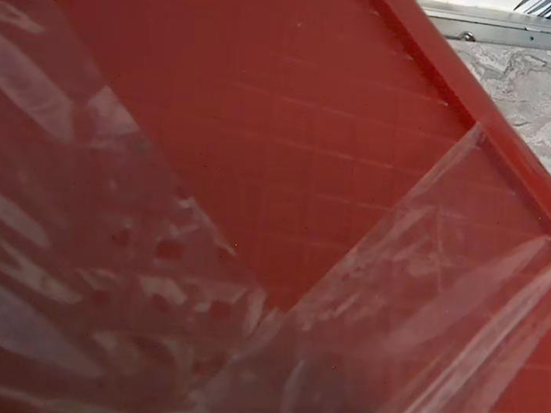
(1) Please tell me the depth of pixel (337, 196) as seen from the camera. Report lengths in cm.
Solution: 11.9 cm
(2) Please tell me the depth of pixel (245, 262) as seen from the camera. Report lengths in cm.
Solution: 11.1 cm
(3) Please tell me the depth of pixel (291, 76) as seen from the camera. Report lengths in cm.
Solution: 12.8 cm
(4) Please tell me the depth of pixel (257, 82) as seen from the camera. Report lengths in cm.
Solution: 12.6 cm
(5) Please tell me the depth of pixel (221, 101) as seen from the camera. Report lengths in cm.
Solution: 12.4 cm
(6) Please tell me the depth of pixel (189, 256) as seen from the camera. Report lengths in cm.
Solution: 11.0 cm
